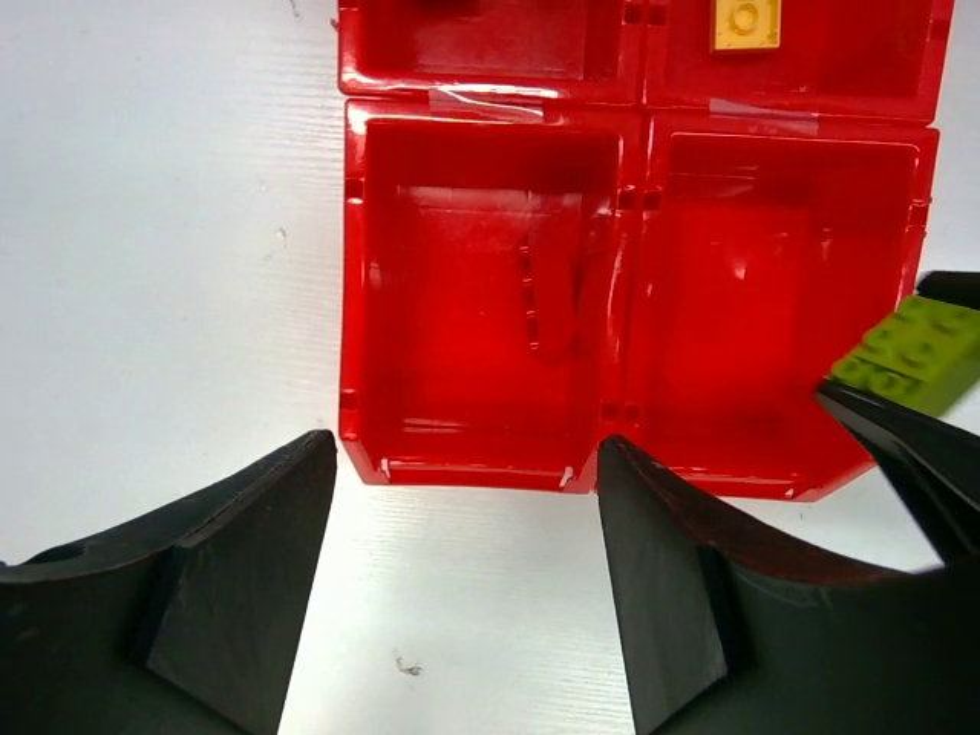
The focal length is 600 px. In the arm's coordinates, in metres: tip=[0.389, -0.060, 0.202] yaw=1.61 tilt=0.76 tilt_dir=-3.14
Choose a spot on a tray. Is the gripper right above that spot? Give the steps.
Tray: at (490, 467)
Going straight down, the gripper lands at: (462, 366)
Gap right in the image: about 0.014 m
Gap up in the image: about -0.046 m
Image right, in the arm's axes = (cos(yaw), sin(yaw)) = (cos(1.61), sin(1.61)) = (-0.039, 0.999)
Image up, in the arm's axes = (-sin(yaw), cos(yaw)) = (-0.999, -0.039)
Move = gap right * image right + gap up * image up = 0.014 * (-0.039, 0.999) + (-0.046) * (-0.999, -0.039) = (0.045, 0.016) m
New position = tip + move = (0.389, -0.060) + (0.045, 0.016) = (0.434, -0.044) m
Length of the move = sqrt(0.045^2 + 0.016^2) = 0.048 m
Lined up (within 0.02 m)? 0.048 >= 0.02, so no
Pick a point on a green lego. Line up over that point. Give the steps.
Green lego: at (911, 352)
Going straight down, the gripper lands at: (462, 366)
Gap right in the image: about 0.154 m
Gap up in the image: about 0.019 m
Image right, in the arm's axes = (cos(yaw), sin(yaw)) = (cos(1.61), sin(1.61)) = (-0.039, 0.999)
Image up, in the arm's axes = (-sin(yaw), cos(yaw)) = (-0.999, -0.039)
Move = gap right * image right + gap up * image up = 0.154 * (-0.039, 0.999) + 0.019 * (-0.999, -0.039) = (-0.025, 0.153) m
New position = tip + move = (0.389, -0.060) + (-0.025, 0.153) = (0.364, 0.093) m
Length of the move = sqrt((-0.025)^2 + 0.153^2) = 0.155 m
Lined up before moving (within 0.02 m)? 0.155 >= 0.02, so no
